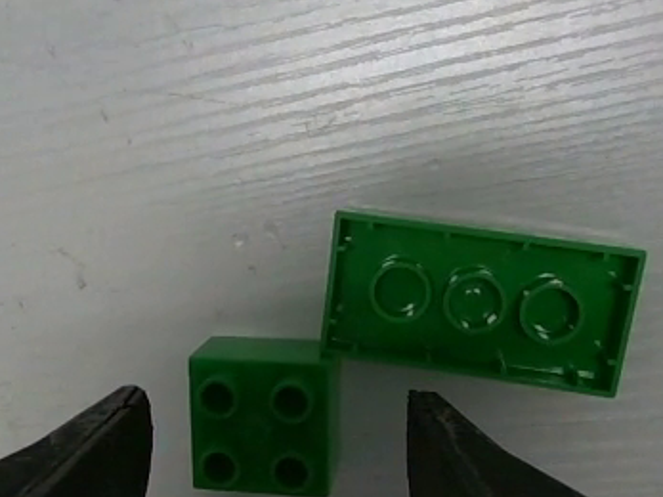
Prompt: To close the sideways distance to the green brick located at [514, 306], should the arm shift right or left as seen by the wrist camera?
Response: right

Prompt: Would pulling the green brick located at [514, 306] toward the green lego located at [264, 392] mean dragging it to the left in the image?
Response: yes

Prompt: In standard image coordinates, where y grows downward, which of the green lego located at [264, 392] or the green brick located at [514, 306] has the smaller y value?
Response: the green brick

